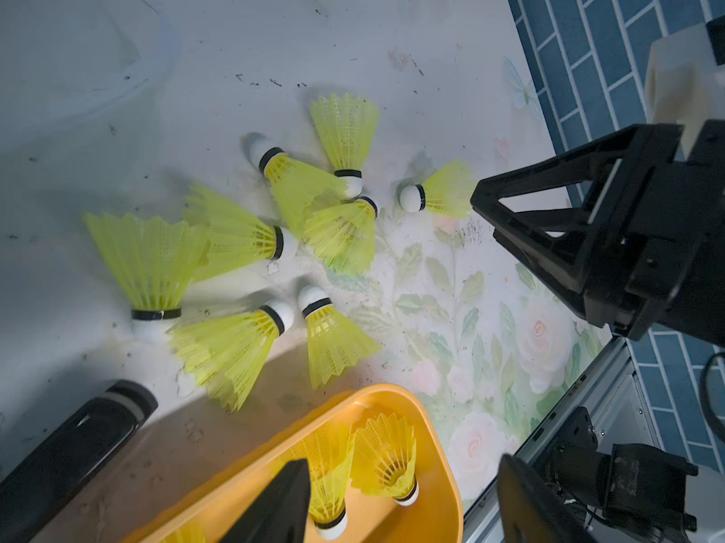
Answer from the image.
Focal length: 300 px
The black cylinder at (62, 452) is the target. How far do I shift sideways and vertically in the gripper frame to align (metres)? 0.174 m to the left, 0.050 m down
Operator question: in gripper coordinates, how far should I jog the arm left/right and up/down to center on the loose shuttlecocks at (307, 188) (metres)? 0.079 m to the left, 0.045 m up
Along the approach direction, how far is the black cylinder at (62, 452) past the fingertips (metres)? 0.041 m
